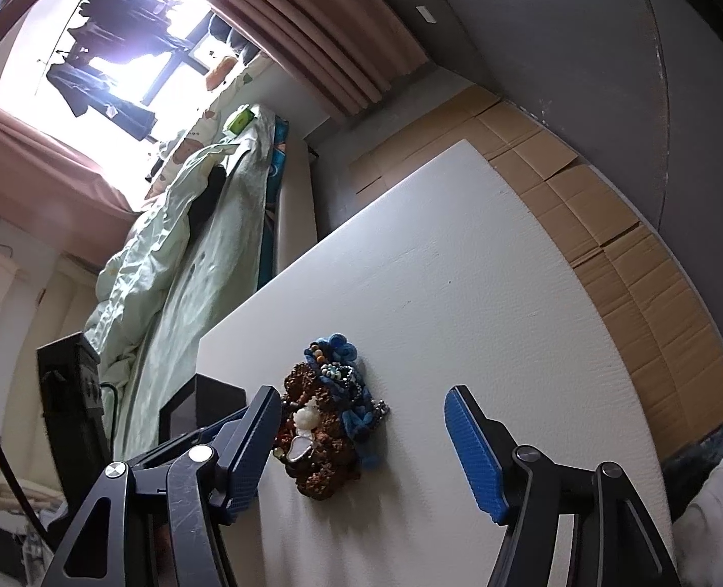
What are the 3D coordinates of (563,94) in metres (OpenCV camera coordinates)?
(0.461, -0.468, 0.497)

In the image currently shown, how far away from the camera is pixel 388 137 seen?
48.29 inches

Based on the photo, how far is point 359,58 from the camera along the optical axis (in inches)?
46.14

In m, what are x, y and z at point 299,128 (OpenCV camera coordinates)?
(-0.343, -0.930, 1.554)

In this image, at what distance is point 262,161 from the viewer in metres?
0.949

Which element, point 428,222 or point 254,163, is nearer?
point 428,222

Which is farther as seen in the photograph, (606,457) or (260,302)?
(260,302)

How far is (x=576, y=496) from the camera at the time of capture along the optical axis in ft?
0.171

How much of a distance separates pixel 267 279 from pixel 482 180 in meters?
0.579

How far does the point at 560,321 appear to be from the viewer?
0.141m

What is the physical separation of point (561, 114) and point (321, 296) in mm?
778

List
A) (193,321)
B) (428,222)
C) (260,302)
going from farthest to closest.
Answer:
(193,321) > (260,302) > (428,222)

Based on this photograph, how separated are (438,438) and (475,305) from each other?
8.1 cm

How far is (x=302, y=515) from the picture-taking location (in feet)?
0.612

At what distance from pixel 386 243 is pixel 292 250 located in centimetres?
60.8

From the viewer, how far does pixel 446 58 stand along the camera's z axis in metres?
1.094

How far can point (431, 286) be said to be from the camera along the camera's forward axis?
208 mm

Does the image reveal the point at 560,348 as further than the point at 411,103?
No

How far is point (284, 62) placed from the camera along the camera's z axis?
3.720 feet

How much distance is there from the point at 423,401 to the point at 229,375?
0.804ft

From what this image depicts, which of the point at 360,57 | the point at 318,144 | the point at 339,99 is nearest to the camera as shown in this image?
the point at 360,57

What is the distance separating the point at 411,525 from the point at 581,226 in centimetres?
68.9

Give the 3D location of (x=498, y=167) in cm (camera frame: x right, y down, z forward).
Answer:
(39.0, -36.7, 78.4)
